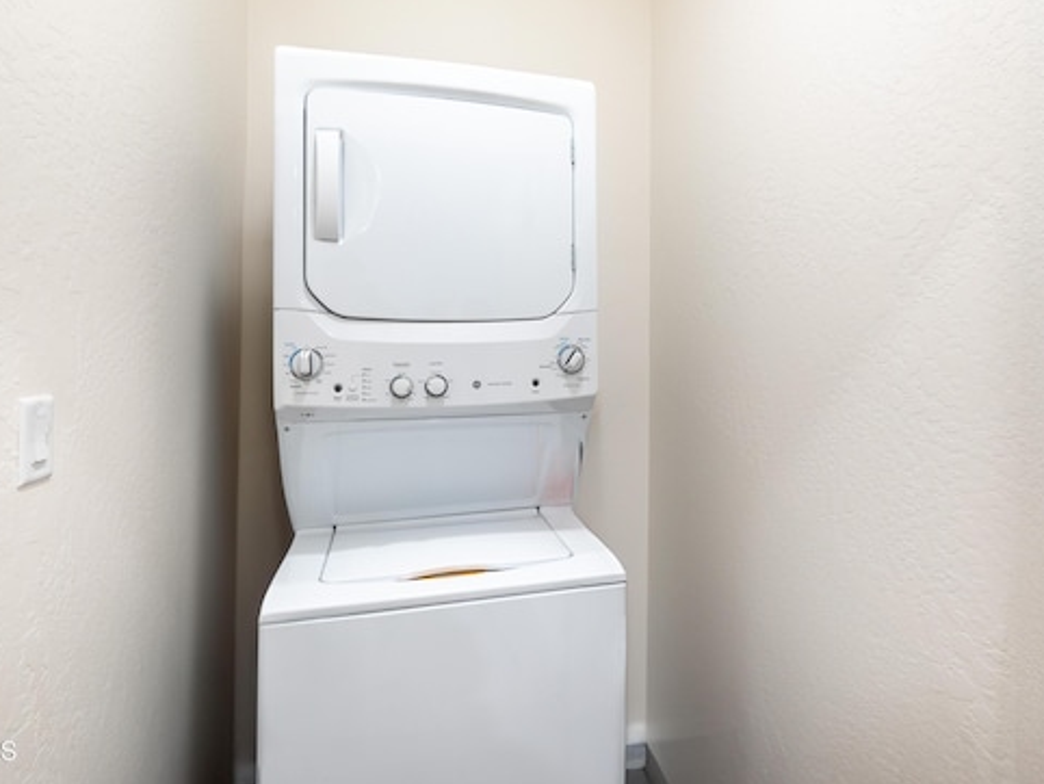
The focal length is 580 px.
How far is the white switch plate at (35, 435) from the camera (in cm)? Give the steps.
Opposite edges: (37, 395), (34, 483)
Real size ≈ 11.3 cm
Apparent size = √((37 − 34)² + (483 − 395)²) = 88 px
Depth = focal length × real size / apparent size = 580 × 11.3 / 88 = 74.5 cm
